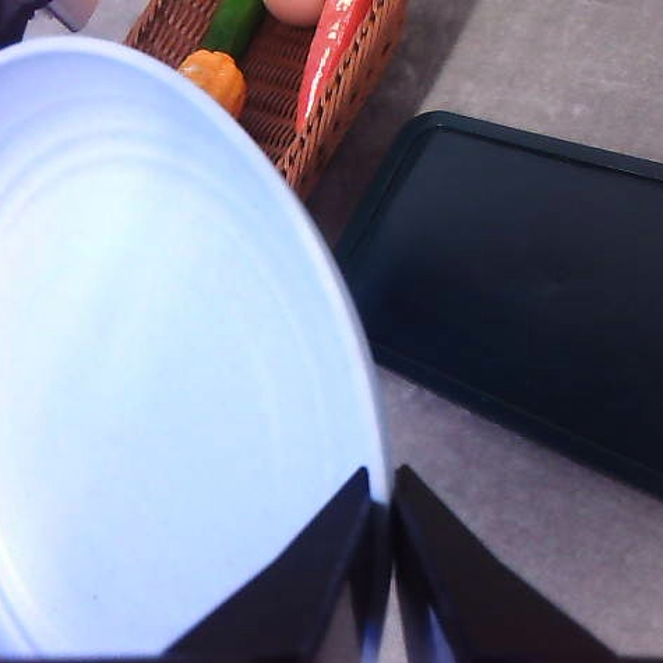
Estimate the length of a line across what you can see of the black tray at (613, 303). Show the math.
Actual size: about 16.6 cm
Edge pixels: (551, 445), (621, 156)
Apparent size = sqrt((621 - 551)^2 + (445 - 156)^2) = 297 px
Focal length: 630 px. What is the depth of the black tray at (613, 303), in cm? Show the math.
Distance from the camera = focal length * actual size / apparent size = 630 * 16.6 / 297 = 35.2 cm
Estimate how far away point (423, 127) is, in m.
0.407
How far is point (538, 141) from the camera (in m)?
0.373
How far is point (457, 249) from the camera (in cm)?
37.0
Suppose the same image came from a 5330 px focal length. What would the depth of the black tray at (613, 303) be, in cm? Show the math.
Distance from the camera = focal length * actual size / apparent size = 5330 * 16.6 / 297 = 297.9 cm
